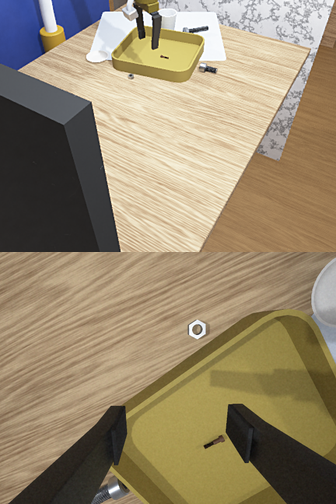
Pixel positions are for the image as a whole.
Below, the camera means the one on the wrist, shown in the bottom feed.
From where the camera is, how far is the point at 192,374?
0.793 ft

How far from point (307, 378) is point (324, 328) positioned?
64mm

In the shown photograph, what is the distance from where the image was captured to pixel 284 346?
0.788 ft

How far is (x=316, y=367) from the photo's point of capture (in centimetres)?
23.0

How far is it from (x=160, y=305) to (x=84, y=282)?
0.291 feet

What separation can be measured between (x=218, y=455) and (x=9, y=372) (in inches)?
12.00

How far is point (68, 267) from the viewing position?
0.200m

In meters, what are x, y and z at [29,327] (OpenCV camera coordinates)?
(-0.164, -0.059, 0.214)

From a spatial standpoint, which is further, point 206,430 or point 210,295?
point 206,430

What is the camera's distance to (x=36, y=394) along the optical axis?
237mm

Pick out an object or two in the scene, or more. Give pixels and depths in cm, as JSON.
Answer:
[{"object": "bolt", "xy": [214, 442], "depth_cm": 26.5}, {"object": "tray", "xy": [255, 377], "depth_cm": 24.9}, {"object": "nut", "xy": [201, 331], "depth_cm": 22.2}]

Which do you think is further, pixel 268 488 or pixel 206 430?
pixel 268 488

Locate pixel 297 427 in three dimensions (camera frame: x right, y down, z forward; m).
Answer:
(0.185, 0.071, 0.276)

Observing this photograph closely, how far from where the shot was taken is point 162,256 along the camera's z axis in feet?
0.670

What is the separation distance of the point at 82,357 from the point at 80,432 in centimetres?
10.8

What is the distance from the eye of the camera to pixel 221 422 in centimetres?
26.5

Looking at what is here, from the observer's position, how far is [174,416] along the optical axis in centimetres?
25.7

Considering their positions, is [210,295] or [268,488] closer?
[210,295]
